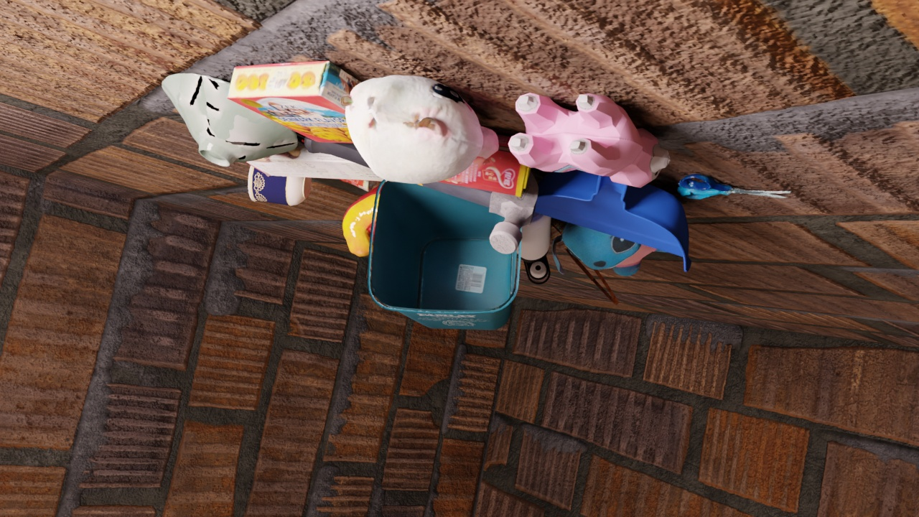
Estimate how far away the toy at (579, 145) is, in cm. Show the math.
Edges: (511, 136), (668, 164)
Actual size across the view ~ 15.4 cm
Size in the image = sqrt((668 - 511)**2 + (164 - 136)**2) = 159 px
Focal length ~ 660 px
Depth = focal length * actual size / size in the image = 660 * 15.4 / 159 = 63.9 cm
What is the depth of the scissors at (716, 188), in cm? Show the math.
Edges: (677, 190), (789, 190)
Actual size across the view ~ 13.2 cm
Size in the image = 789 - 677 = 112 px
Depth = focal length * actual size / size in the image = 660 * 13.2 / 112 = 77.8 cm
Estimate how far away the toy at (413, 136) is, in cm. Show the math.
Edges: (348, 131), (495, 132)
Actual size across the view ~ 14.7 cm
Size in the image = sqrt((495 - 348)**2 + (132 - 131)**2) = 147 px
Depth = focal length * actual size / size in the image = 660 * 14.7 / 147 = 66.0 cm
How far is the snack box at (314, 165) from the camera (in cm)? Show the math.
Edges: (246, 162), (369, 168)
Actual size across the view ~ 17.8 cm
Size in the image = sqrt((369 - 246)**2 + (168 - 162)**2) = 123 px
Depth = focal length * actual size / size in the image = 660 * 17.8 / 123 = 95.5 cm
